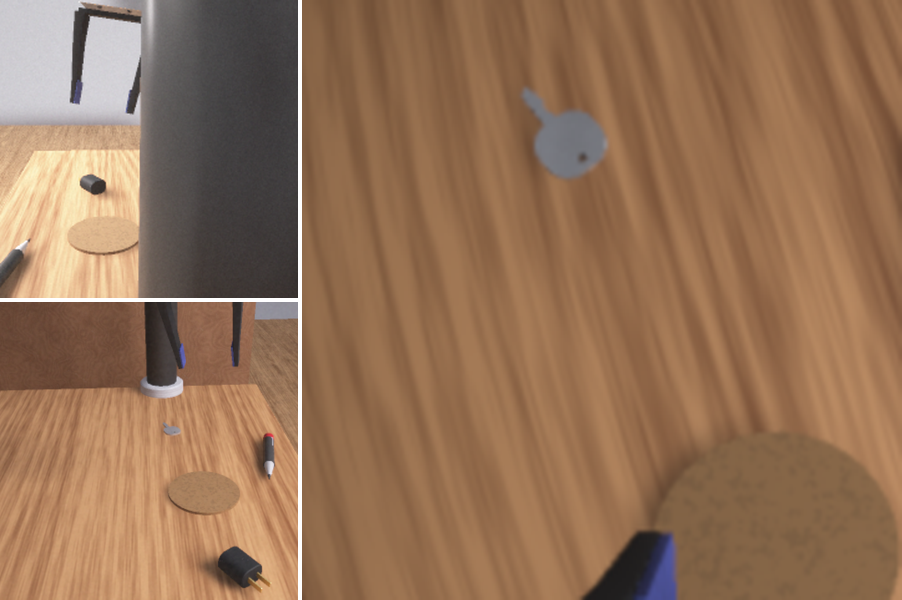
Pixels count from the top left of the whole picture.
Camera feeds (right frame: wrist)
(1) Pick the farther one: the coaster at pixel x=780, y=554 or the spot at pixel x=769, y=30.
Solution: The spot at pixel x=769, y=30 is the farther one.
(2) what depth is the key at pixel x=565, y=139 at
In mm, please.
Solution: Looks like 332 mm.
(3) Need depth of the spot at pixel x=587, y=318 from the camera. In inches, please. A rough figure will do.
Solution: That's 13 in.
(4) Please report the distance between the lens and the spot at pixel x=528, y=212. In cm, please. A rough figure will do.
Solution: 33 cm or so.
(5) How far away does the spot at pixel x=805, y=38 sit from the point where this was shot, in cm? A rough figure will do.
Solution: The spot at pixel x=805, y=38 sits about 33 cm away.
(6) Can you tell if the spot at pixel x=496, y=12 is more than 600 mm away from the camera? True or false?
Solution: False.
